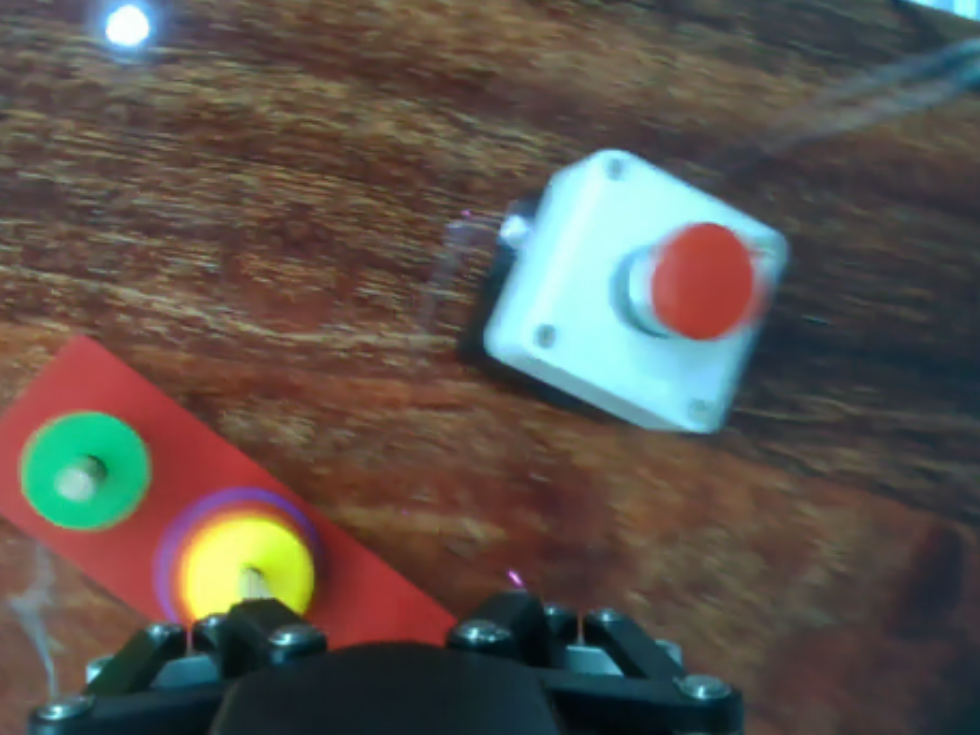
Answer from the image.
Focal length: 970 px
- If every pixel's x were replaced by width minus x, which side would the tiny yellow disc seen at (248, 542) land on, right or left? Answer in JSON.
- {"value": "right"}
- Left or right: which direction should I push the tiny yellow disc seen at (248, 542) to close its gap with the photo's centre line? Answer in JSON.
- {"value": "right"}
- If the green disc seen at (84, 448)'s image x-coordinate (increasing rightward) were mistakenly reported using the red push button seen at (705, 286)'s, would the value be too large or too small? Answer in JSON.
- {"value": "too large"}
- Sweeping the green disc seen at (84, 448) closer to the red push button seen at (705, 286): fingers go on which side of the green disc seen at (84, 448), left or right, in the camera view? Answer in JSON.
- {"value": "left"}
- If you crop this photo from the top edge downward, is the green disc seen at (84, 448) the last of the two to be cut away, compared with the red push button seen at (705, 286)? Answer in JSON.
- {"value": "yes"}
